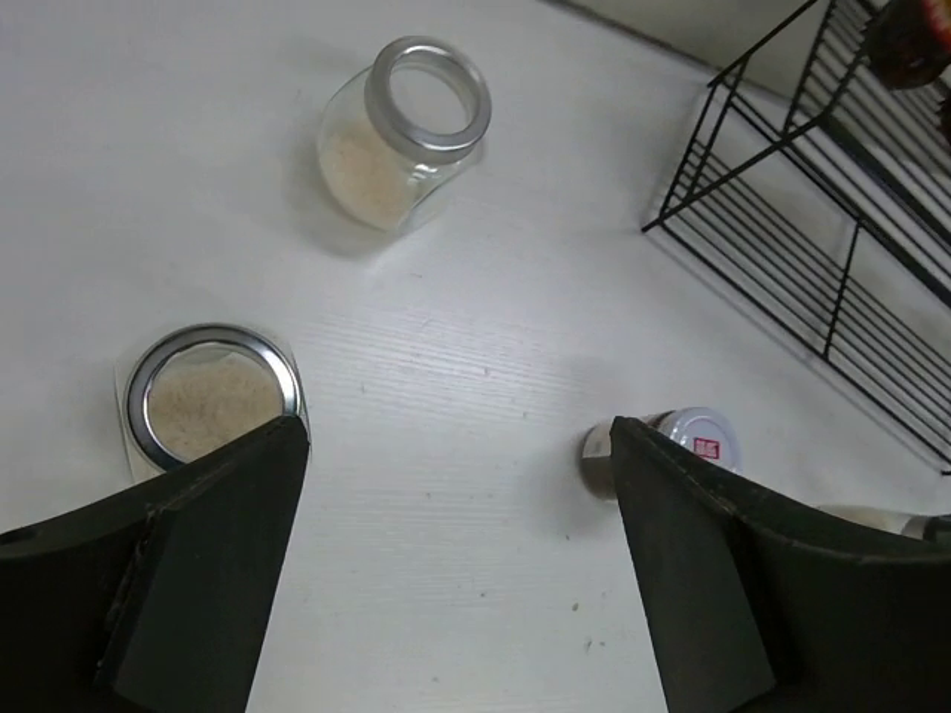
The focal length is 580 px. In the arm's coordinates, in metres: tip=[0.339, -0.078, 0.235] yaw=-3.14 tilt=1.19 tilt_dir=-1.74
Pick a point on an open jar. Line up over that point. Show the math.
Open jar: at (208, 398)
Where the gripper would land: (322, 483)
Gap right in the image ≈ -0.067 m
Gap up in the image ≈ 0.043 m
Image right, in the arm's axes = (cos(yaw), sin(yaw)) = (cos(-3.14), sin(-3.14)) = (-1.000, -0.002)
Image up, in the arm's axes = (-sin(yaw), cos(yaw)) = (0.002, -1.000)
Move = gap right × image right + gap up × image up = -0.067 × (-1.000, -0.002) + 0.043 × (0.002, -1.000) = (0.067, -0.043) m
Target = tip + move = (0.339, -0.078) + (0.067, -0.043) = (0.406, -0.121) m
Distance to move = √(0.067² + (-0.043)²) = 0.080 m
Lined up before moving (within 0.02 m)? 0.080 ≥ 0.02, so no
